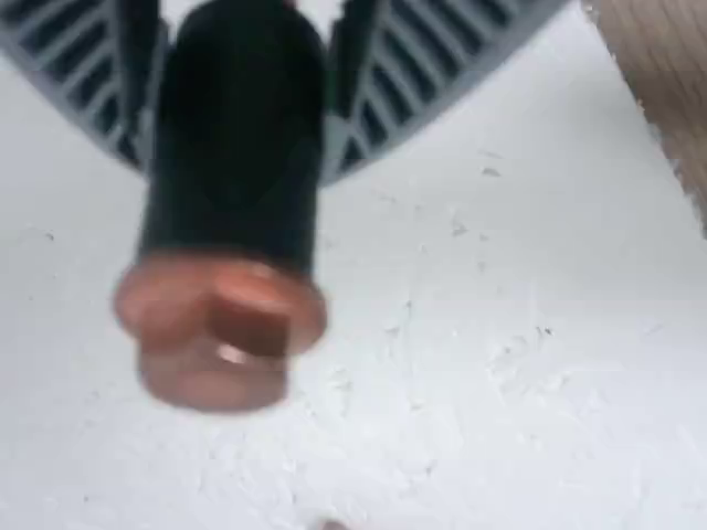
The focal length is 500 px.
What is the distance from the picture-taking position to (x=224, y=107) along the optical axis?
104 mm

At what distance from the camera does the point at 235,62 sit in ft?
0.357

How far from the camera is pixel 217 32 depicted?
0.368 feet

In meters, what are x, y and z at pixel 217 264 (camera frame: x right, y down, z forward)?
(-0.023, 0.001, 0.090)

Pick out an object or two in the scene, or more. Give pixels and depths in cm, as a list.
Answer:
- black sleeve (234,133): 10.2 cm

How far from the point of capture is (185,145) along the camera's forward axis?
0.103 metres

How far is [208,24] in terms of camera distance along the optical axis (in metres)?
0.114

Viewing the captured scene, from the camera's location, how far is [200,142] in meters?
0.102

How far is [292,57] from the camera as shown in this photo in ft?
0.375

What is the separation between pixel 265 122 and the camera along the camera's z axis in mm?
105
